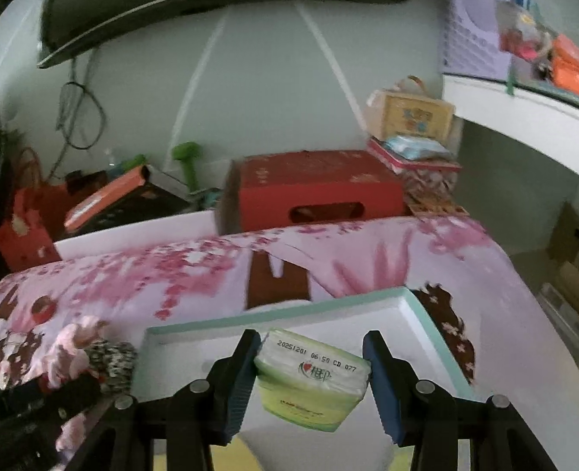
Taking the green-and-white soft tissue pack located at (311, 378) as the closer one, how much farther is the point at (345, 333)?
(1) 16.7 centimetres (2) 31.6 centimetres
(1)
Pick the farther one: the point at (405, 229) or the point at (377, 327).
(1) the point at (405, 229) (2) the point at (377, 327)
(1)
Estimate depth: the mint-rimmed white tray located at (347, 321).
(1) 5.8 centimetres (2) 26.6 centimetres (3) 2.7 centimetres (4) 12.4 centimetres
(2)
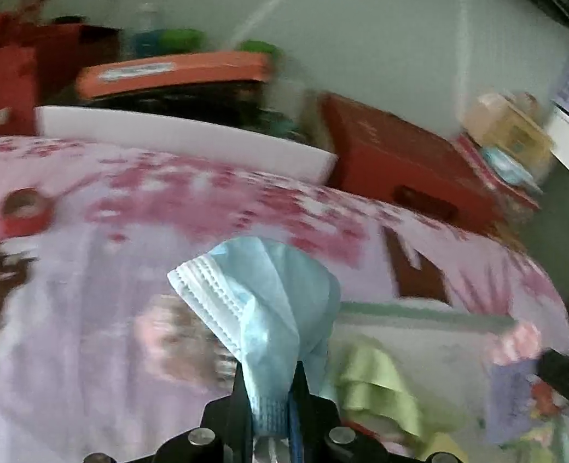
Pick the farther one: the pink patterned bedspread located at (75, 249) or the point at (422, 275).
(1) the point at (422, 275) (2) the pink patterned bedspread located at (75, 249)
(1)
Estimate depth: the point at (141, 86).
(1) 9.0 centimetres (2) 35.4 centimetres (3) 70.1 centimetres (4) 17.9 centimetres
(2)
